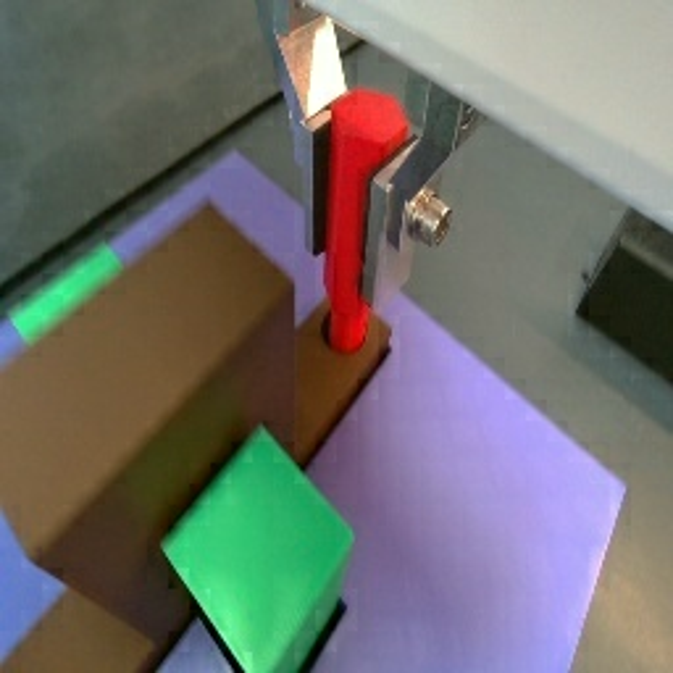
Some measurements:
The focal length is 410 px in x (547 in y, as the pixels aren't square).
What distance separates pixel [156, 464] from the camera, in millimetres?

77 mm.

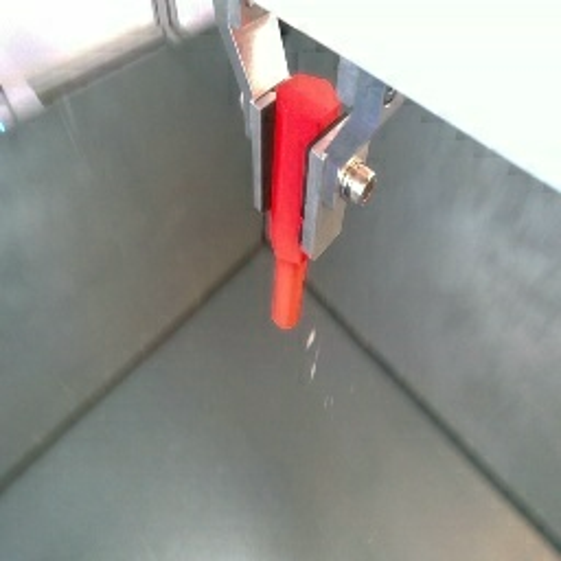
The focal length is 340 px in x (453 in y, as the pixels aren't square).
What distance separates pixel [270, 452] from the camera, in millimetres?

333 mm.

